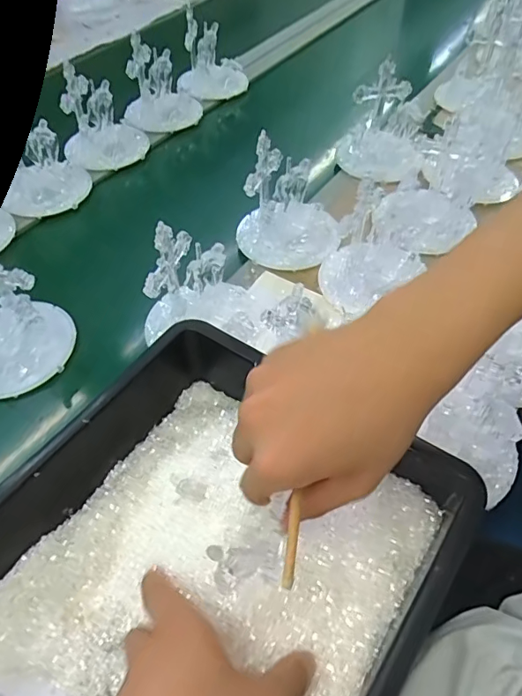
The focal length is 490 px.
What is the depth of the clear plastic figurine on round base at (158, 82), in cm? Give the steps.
Edges: (139, 33), (139, 129)
Physical size ≈ 16.1 cm
Apparent size = 129 − 33 = 96 px
Depth = focal length × physical size / apparent size = 490 × 16.1 / 96 = 82.2 cm
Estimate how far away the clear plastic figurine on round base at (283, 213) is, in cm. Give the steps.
Edges: (264, 130), (265, 268)
Physical size ≈ 16.7 cm
Apparent size = √((265 − 264)² + (268 − 130)²) = 138 px
Depth = focal length × physical size / apparent size = 490 × 16.7 / 138 = 59.3 cm
